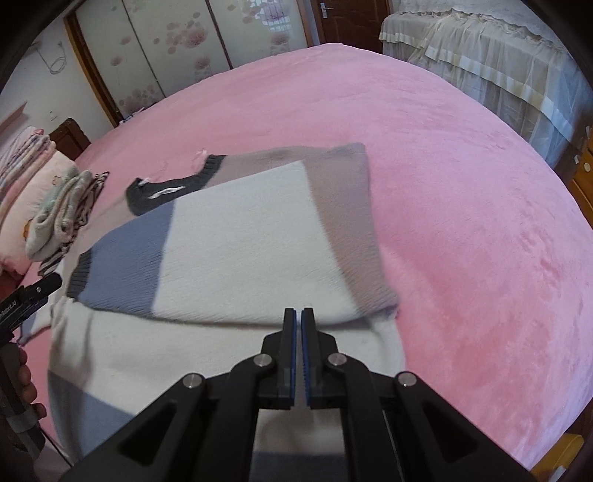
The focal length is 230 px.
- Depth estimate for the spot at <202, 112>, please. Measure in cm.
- 46.5 cm.
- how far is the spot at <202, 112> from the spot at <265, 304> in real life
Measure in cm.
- 56.2 cm.
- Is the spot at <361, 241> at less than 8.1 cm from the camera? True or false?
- False.
